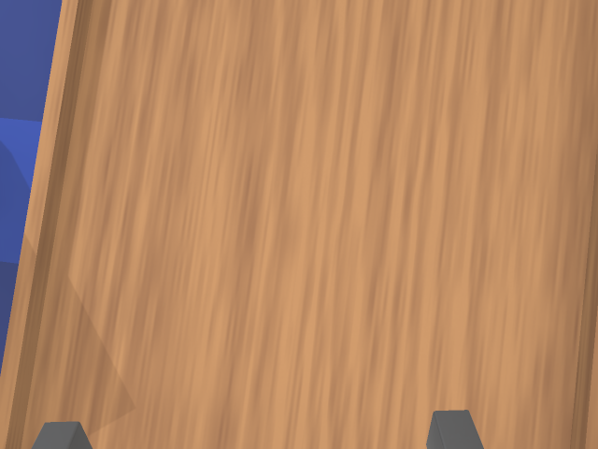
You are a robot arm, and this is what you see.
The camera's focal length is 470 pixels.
<question>Where along the depth axis is the tray at column 311, row 226, counting from the camera, in inches? Format: JSON</question>
<answer>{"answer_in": 6.6}</answer>
<question>Where along the depth axis is point column 323, row 391, counting from the camera, in inches? Format: JSON</question>
<answer>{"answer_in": 6.4}</answer>
<question>Where along the depth axis is point column 428, row 132, counting from the camera, in inches? Format: JSON</question>
<answer>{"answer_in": 6.5}</answer>
<question>Where along the depth axis is point column 443, row 299, counting from the camera, in inches? Format: JSON</question>
<answer>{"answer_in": 6.4}</answer>
<question>Where along the depth axis is point column 354, row 438, counting from the camera, in inches? Format: JSON</question>
<answer>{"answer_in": 6.3}</answer>
